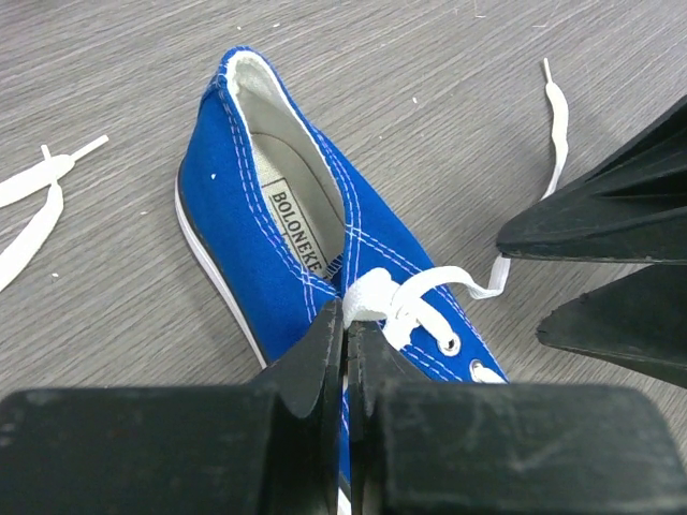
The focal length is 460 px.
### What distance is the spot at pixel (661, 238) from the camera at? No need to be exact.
roughly 13 centimeters

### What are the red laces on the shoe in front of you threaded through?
The laces are white, not red, and they go through the eyelets of the shoe.

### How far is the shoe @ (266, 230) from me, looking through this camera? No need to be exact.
roughly 17 centimeters

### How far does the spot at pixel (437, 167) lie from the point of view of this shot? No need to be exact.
roughly 26 centimeters

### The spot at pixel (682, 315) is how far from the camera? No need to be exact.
roughly 18 centimeters

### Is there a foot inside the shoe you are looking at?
No, the shoe is empty and its insole is visible.

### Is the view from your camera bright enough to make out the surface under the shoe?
Yes, the scene is evenly lit and the grey streaked surface shows clearly.

